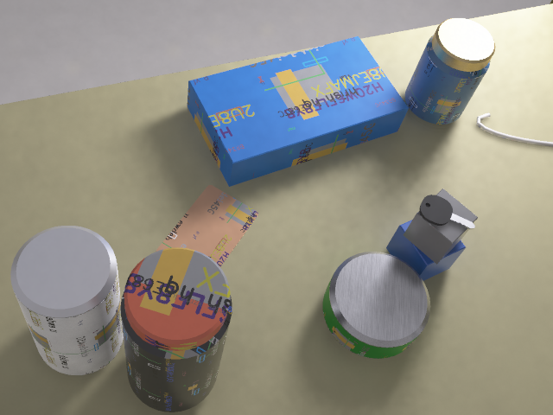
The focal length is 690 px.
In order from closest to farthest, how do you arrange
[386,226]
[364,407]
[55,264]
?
[55,264] < [364,407] < [386,226]

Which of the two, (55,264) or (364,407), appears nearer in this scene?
(55,264)

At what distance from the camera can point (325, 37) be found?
2.064 meters

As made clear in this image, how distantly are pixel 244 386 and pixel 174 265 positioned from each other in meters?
0.159

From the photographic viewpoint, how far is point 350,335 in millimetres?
549

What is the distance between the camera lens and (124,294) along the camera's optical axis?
41.7cm

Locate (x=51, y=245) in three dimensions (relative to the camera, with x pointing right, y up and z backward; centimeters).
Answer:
(-14.6, -2.5, -45.0)

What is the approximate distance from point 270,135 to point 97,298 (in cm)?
25.1

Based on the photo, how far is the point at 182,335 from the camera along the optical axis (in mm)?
408

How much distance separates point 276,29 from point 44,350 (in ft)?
5.530

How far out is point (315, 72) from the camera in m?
0.677

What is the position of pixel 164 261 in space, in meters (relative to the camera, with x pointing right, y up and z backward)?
(-0.069, -0.034, -0.431)

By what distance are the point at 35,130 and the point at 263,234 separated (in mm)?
232

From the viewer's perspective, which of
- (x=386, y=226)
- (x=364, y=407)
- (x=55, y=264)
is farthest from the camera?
(x=386, y=226)

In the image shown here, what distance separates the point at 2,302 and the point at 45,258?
13.4cm

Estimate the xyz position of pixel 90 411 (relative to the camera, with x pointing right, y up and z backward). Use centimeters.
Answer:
(-13.9, -15.2, -51.7)

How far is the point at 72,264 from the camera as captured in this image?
1.460 feet

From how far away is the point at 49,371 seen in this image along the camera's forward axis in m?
0.528

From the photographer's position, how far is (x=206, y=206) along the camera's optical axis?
624 millimetres

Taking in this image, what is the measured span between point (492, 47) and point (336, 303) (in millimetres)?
289

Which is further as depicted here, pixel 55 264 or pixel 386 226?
pixel 386 226

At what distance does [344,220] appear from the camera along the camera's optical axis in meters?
0.639

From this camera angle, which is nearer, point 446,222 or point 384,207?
point 446,222
